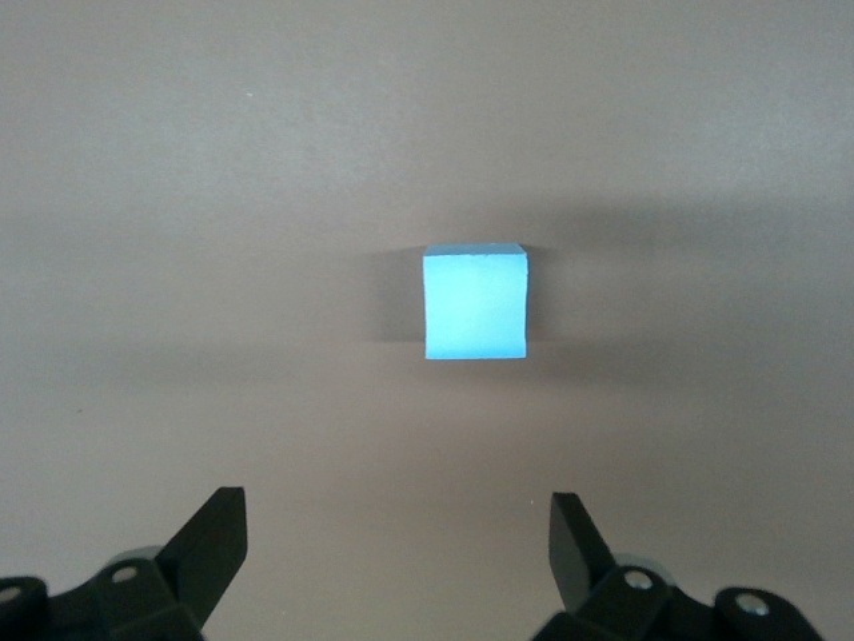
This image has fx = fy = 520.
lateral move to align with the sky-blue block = 3.5 cm to the right.
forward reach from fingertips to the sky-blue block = 13.4 cm.
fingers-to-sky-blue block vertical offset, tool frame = 7.5 cm up.
